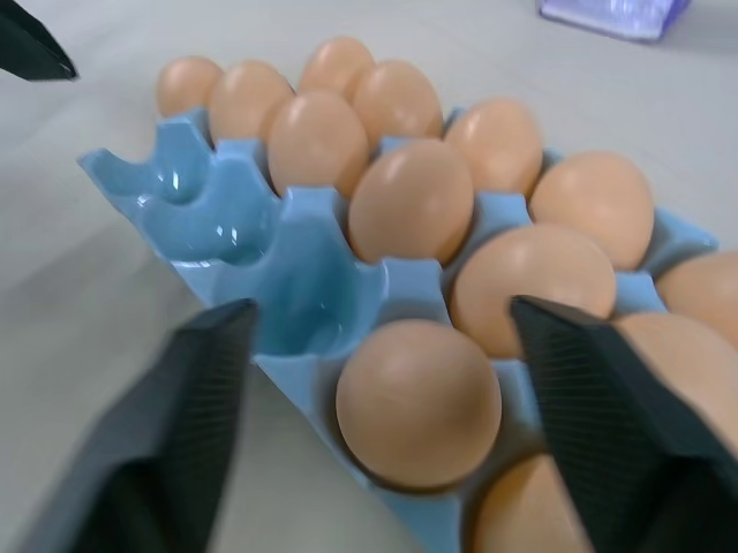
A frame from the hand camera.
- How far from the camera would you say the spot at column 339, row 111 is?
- 17.7 centimeters.
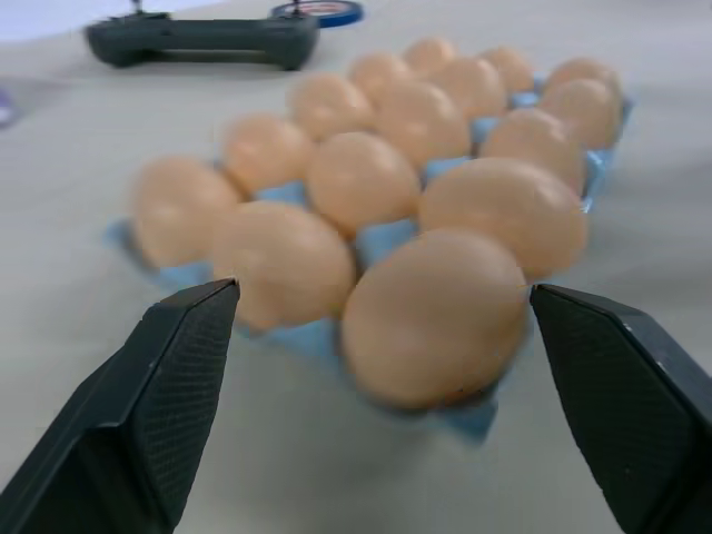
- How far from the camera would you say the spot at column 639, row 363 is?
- 6.5 centimeters.
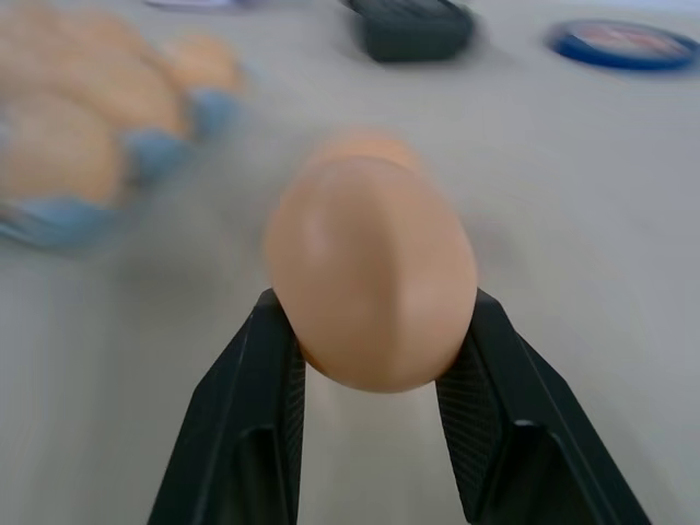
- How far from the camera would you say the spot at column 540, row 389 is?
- 6.1 centimeters.
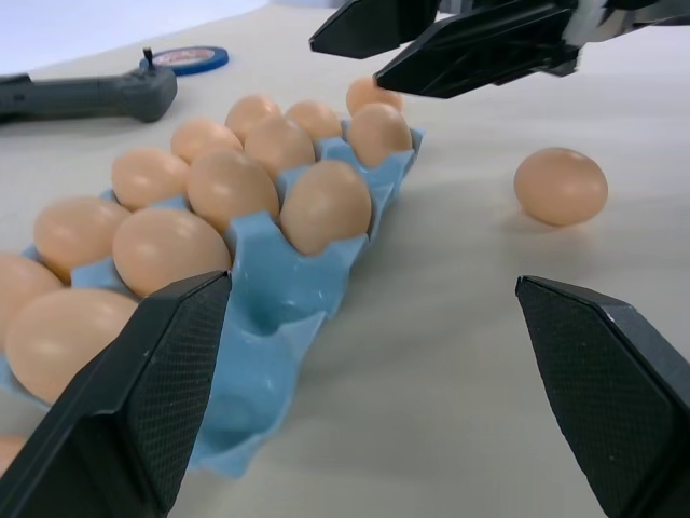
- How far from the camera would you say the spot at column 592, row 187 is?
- 21.9 centimeters.
